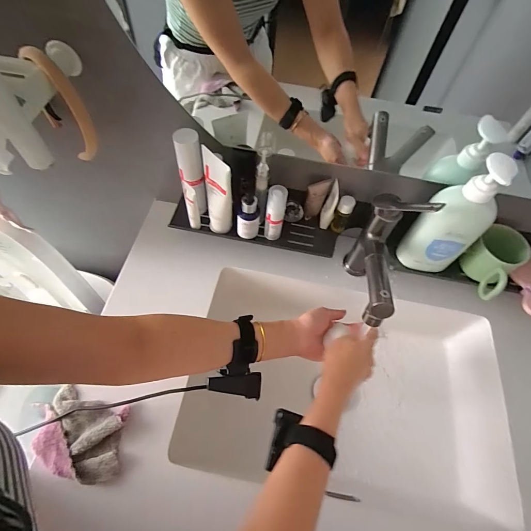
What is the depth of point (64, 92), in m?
0.46
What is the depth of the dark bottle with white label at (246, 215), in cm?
54.3
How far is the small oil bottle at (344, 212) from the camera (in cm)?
57.3
